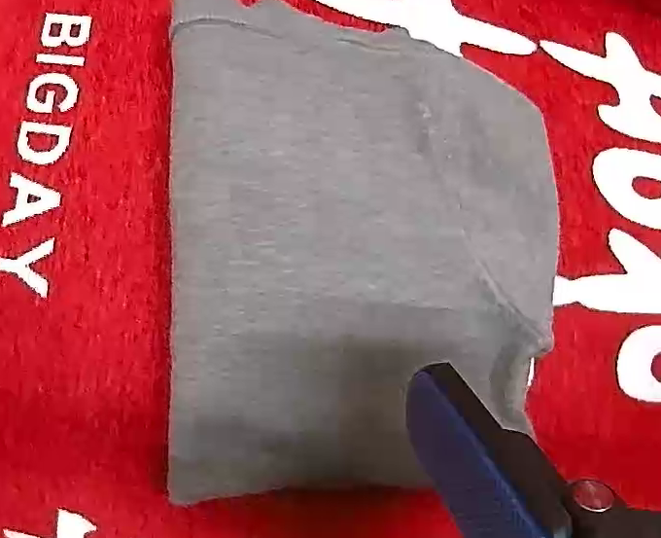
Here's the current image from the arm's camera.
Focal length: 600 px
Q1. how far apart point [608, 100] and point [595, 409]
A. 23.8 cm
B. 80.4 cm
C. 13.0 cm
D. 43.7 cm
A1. A.

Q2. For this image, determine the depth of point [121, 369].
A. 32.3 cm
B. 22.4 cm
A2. A.

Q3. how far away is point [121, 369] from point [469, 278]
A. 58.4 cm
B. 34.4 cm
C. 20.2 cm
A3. C.

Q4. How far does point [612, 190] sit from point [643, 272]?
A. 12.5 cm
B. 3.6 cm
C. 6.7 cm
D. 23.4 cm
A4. C.

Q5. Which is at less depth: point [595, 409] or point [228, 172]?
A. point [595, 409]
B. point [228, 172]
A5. B.

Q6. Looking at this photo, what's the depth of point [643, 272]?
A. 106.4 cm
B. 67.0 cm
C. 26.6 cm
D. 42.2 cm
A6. D.

